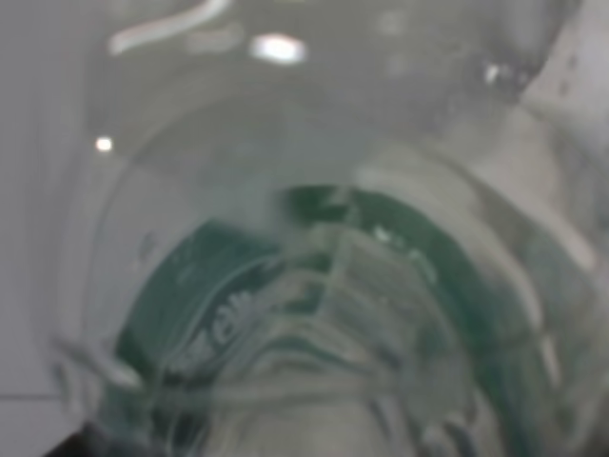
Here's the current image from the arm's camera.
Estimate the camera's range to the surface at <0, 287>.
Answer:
0.282 m
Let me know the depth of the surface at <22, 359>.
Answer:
0.312 m
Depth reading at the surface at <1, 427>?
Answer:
0.338 m
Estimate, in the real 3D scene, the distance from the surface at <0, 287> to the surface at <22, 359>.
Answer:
0.051 m
